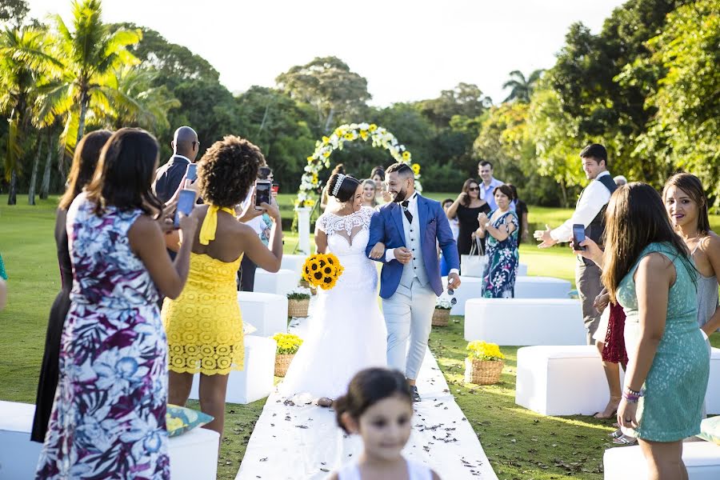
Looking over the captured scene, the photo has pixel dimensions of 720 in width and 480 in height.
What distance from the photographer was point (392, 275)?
7.18m

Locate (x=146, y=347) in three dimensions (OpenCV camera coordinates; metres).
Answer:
(-0.91, 0.46, 3.43)

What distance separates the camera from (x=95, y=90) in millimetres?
36000

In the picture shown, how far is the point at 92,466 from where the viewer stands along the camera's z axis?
132 inches

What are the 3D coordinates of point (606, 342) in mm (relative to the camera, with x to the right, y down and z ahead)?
(1976, 820, 6453)

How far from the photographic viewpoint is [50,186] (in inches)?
2168

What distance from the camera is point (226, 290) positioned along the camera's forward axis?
15.4 ft

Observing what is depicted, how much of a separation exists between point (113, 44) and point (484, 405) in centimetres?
3126

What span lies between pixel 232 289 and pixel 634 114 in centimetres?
3114

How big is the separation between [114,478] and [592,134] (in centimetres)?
3185

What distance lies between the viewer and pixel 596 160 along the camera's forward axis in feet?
25.8

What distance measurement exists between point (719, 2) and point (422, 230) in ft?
60.6

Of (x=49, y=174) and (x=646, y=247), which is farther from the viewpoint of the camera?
(x=49, y=174)

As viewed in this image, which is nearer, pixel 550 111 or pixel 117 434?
pixel 117 434

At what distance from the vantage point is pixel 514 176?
6206cm

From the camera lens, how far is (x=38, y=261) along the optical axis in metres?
18.1

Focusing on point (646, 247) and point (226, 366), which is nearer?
point (646, 247)

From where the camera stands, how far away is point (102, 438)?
3.36m

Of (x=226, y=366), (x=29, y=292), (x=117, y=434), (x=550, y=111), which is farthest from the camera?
(x=550, y=111)

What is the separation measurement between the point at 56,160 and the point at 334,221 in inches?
1877

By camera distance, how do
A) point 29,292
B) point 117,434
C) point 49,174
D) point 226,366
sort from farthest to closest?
point 49,174, point 29,292, point 226,366, point 117,434

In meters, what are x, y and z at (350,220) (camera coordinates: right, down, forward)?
(-0.09, -0.18, 7.46)

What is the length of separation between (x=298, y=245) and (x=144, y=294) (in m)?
14.9
